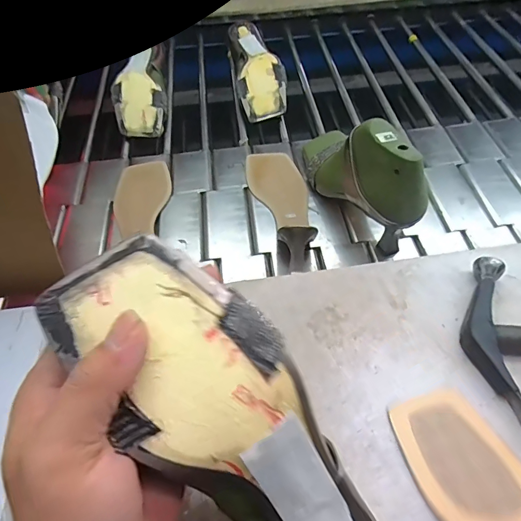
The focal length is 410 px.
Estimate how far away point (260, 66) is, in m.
0.707
